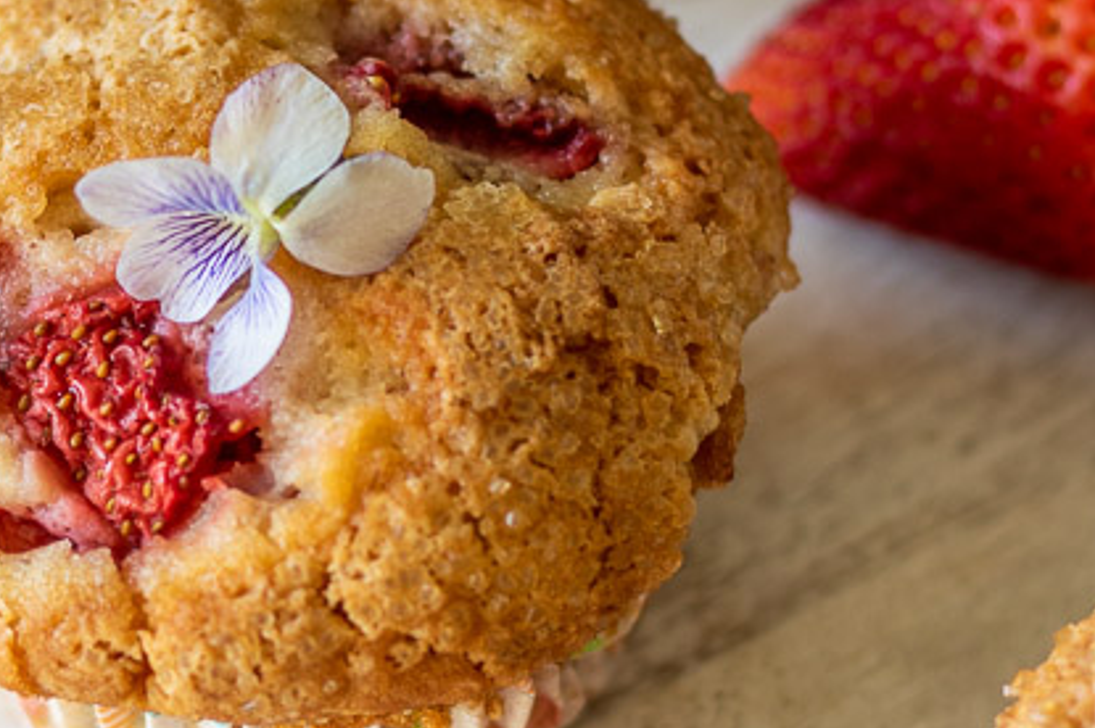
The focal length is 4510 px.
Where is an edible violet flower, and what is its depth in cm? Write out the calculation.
Location: (257, 214)
Opposite edges: (120, 280), (397, 154)
Size in the image = √((397 - 120)² + (280 - 154)²) = 304 px
Real size ≈ 2.2 cm
Distance = focal length · real size / size in the image = 4510 · 2.2 / 304 = 32.6 cm
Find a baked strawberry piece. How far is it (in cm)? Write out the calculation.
Location: (125, 410)
Opposite edges: (38, 312), (199, 499)
Size in the image = √((199 - 38)² + (499 - 312)²) = 247 px
Real size ≈ 1.8 cm
Distance = focal length · real size / size in the image = 4510 · 1.8 / 247 = 32.9 cm
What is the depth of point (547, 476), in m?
0.329
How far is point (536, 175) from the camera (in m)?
0.345
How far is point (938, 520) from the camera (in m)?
0.373
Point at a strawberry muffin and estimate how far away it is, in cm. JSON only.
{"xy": [278, 341], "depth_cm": 32.6}
